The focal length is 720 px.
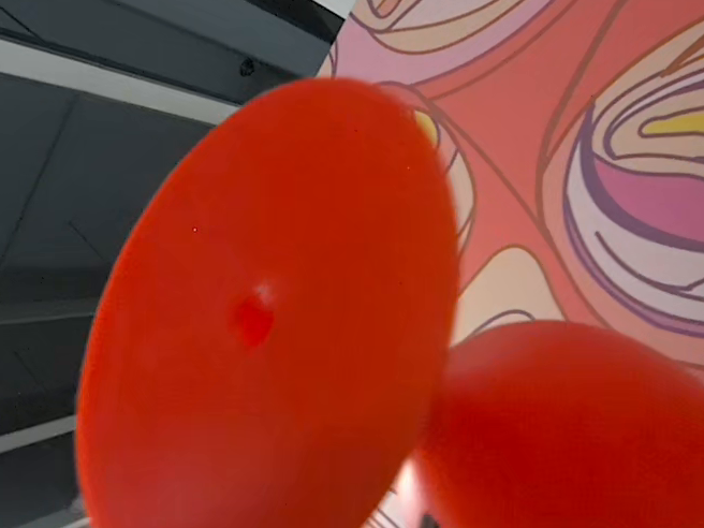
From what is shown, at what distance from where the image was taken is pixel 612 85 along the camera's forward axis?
2.200ft

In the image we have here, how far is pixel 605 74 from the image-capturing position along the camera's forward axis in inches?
26.46

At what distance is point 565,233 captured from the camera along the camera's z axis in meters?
0.692

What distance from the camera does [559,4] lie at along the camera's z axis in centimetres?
68.5

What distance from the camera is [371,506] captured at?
0.127m

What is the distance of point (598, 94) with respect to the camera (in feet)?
2.214

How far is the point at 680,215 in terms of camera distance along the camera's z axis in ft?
2.141

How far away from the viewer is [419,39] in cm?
74.3

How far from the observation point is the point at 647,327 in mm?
667
